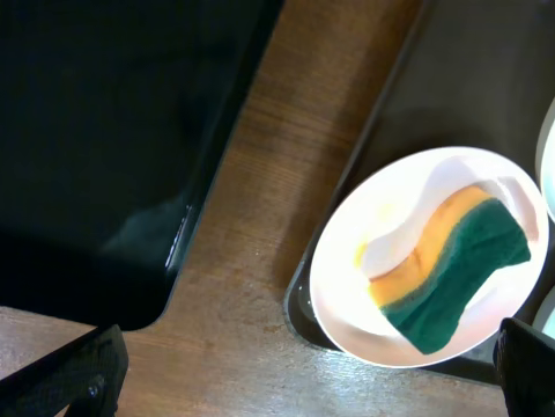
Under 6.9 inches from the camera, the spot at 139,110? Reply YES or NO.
NO
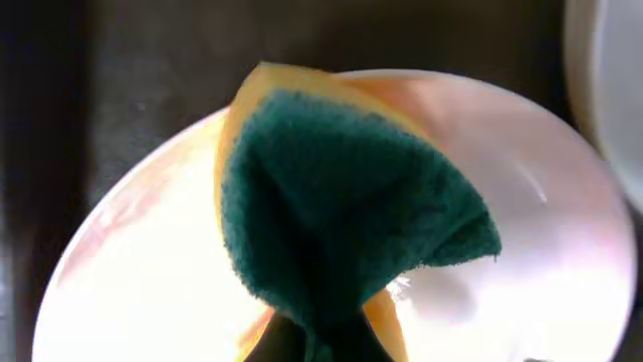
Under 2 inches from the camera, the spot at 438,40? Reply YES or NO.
NO
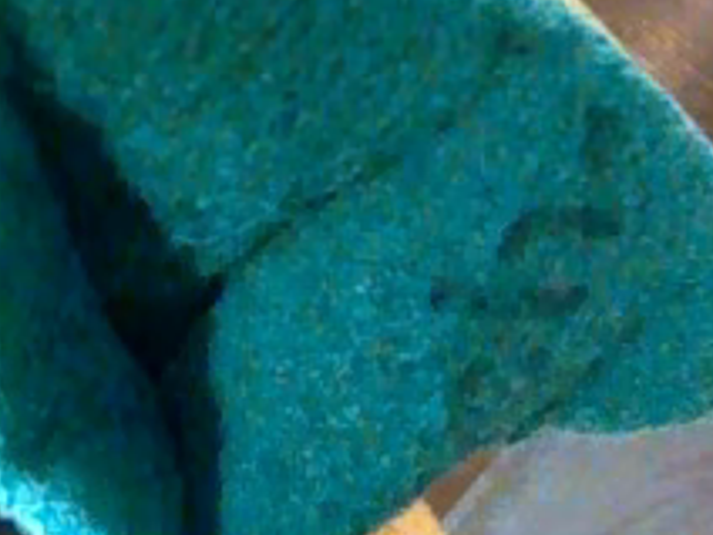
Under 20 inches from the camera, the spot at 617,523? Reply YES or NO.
YES
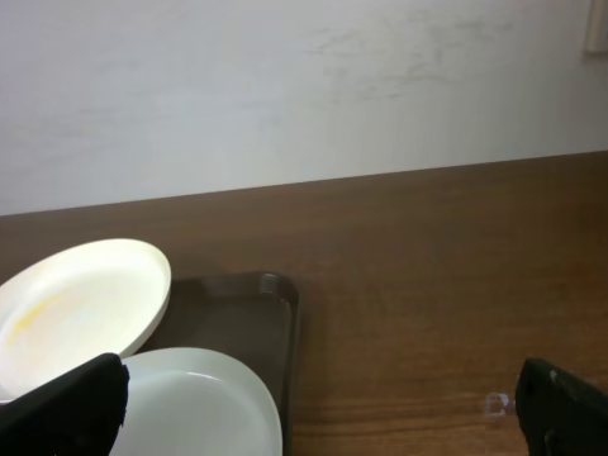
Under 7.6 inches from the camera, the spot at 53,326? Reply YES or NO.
NO
